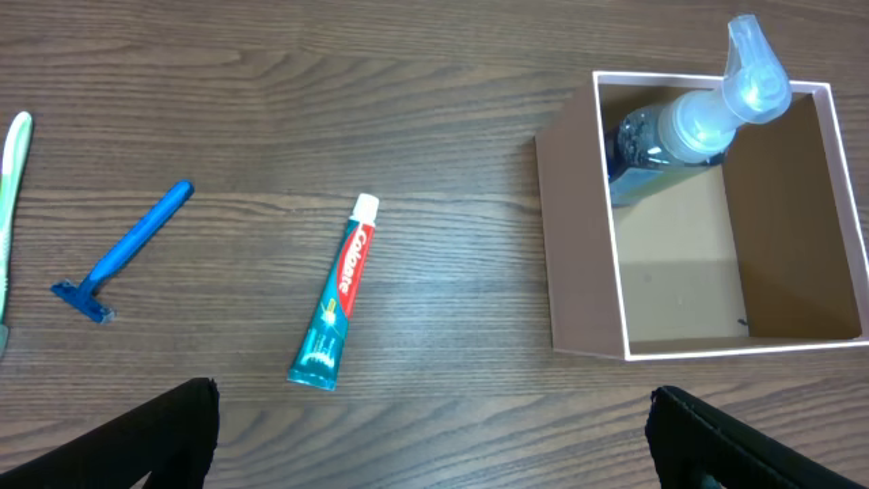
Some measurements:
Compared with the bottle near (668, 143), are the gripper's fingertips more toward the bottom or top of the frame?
bottom
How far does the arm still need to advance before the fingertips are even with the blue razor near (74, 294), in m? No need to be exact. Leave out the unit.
0.18
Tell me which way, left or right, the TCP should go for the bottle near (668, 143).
right
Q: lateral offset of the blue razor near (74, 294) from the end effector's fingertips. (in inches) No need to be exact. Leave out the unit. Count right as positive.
-10
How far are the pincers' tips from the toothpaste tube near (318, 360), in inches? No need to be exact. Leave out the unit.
9
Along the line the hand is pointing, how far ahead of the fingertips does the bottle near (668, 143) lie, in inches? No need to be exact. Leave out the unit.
8
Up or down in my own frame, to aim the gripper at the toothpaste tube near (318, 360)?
down
